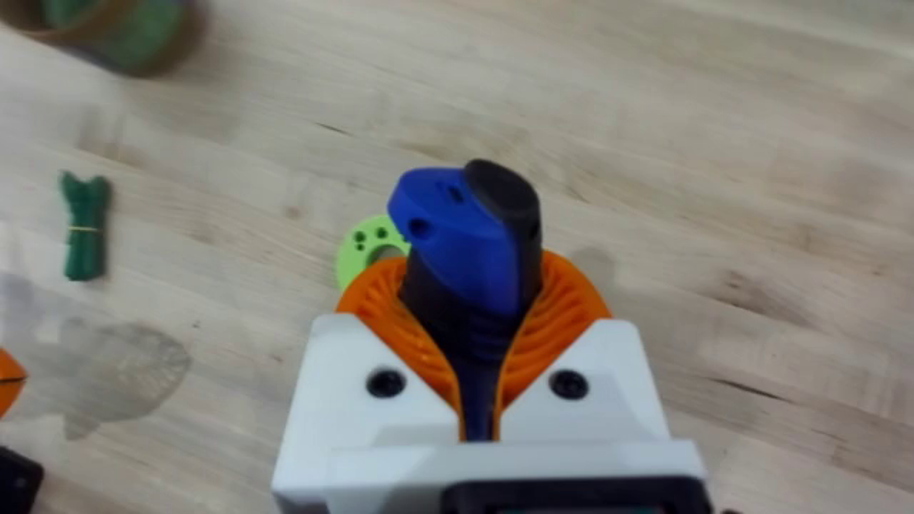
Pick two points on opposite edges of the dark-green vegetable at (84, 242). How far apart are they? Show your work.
Actual size ≈ 9.5 cm
Opposite edges: (84, 180), (84, 280)
Size in the image = 280 - 180 = 100 px
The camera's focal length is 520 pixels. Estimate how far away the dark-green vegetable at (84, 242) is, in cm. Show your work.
Distance = focal length · actual size / size in the image = 520 · 9.5 / 100 = 49.4 cm
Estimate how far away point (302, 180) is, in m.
0.480
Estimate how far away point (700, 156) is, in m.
0.430
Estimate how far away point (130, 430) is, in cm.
47.3
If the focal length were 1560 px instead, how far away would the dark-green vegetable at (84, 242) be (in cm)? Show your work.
Distance = focal length · actual size / size in the image = 1560 · 9.5 / 100 = 148.2 cm
